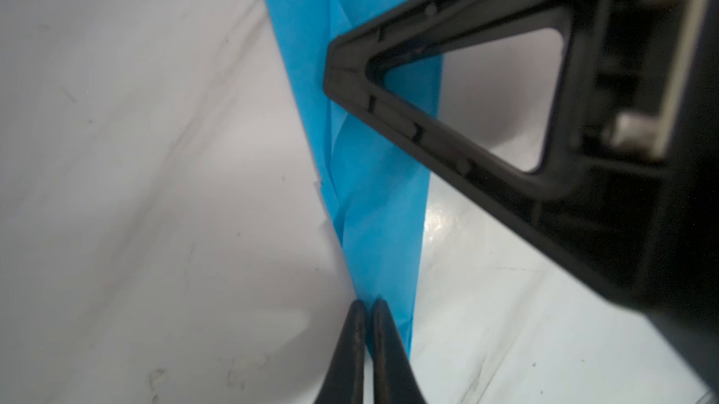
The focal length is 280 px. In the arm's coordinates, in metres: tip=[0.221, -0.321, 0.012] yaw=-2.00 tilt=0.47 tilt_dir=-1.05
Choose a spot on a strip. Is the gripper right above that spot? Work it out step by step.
Strip: at (375, 199)
Where the gripper would land: (363, 312)
Offset right in the picture ≈ 0.004 m
Offset up in the picture ≈ 0.039 m
Picture right, in the arm's axes = (cos(yaw), sin(yaw)) = (cos(-2.00), sin(-2.00)) = (-0.416, -0.909)
Picture up, in the arm's axes = (-sin(yaw), cos(yaw)) = (0.909, -0.416)
Move = offset right × picture right + offset up × picture up = 0.004 × (-0.416, -0.909) + 0.039 × (0.909, -0.416) = (0.034, -0.020) m
New position = tip + move = (0.221, -0.321) + (0.034, -0.020) = (0.255, -0.341) m
Distance to move = √(0.034² + (-0.020)²) = 0.039 m
Lined up (within 0.02 m)? 0.039 ≥ 0.02, so no
